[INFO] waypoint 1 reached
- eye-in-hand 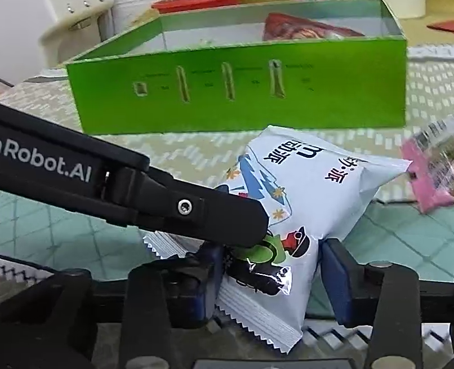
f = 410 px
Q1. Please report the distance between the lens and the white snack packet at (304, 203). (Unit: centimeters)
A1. 15.6 cm

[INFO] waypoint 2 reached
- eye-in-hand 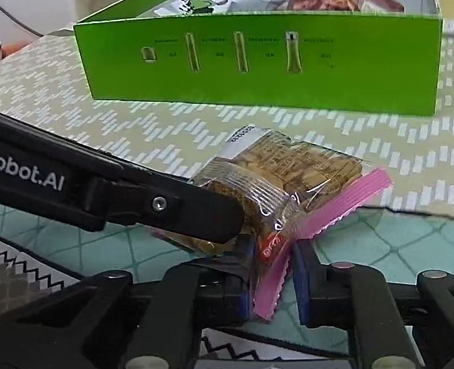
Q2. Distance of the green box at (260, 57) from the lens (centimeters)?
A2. 26.4 cm

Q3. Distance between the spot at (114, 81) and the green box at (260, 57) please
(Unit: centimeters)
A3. 12.8 cm

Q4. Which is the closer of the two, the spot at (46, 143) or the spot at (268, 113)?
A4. the spot at (46, 143)

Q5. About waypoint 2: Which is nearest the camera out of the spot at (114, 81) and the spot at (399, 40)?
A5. the spot at (399, 40)

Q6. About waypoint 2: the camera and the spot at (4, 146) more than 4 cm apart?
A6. yep

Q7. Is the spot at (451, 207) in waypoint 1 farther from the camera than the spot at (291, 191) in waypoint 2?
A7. yep

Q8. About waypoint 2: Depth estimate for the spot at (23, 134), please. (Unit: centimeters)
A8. 8.3 cm

